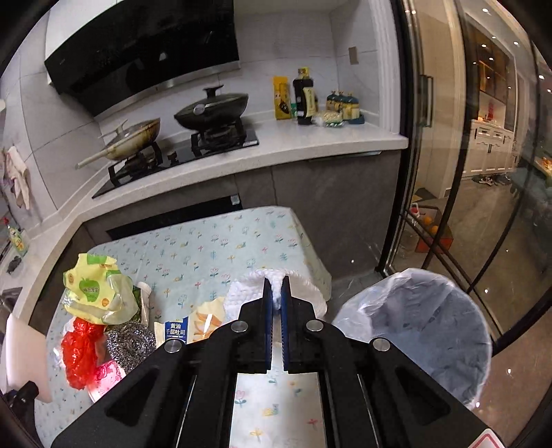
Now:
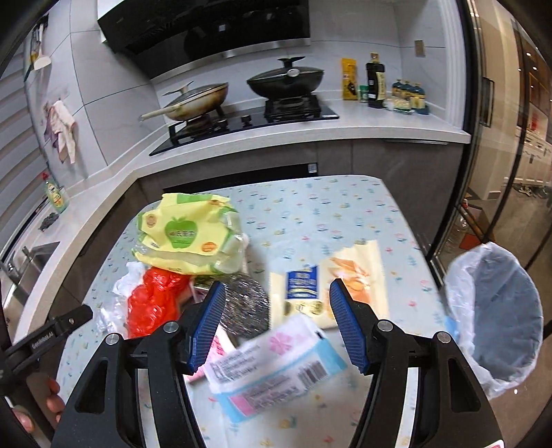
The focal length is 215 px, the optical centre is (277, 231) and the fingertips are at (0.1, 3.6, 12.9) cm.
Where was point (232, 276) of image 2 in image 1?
[123, 326]
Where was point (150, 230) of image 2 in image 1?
[71, 286]
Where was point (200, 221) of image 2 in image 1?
[99, 280]
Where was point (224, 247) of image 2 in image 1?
[112, 303]
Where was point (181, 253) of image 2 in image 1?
[91, 307]
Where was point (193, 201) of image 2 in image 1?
[95, 263]
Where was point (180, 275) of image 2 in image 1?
[92, 324]
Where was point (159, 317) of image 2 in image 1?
[77, 358]
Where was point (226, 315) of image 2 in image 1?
[117, 357]
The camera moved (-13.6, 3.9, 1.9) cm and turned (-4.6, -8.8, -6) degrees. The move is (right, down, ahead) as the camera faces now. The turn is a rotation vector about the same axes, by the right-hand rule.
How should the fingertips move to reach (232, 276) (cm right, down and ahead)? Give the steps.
In image 1: (123, 326)
Lens distortion: too large to triangulate
Depth ≈ 23.7 cm
Right of the camera ≈ -5.2 cm
Down from the camera ≈ 5.1 cm
Offset = (right, down, depth) - fingertips = (-5.2, 5.1, 23.7) - (0.1, 3.6, 12.9) = (-5.3, 1.5, 10.8) cm
Between the fingers? no
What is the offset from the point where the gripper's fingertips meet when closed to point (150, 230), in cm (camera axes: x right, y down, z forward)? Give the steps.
In image 1: (71, 286)
Lens distortion: too large to triangulate
Depth ≈ 25.3 cm
Right of the camera ≈ -17.2 cm
Down from the camera ≈ -0.2 cm
Offset = (right, down, depth) - fingertips = (-17.2, -0.2, 25.3) - (0.1, 3.6, 12.9) = (-17.3, -3.8, 12.4) cm
Between the fingers? no
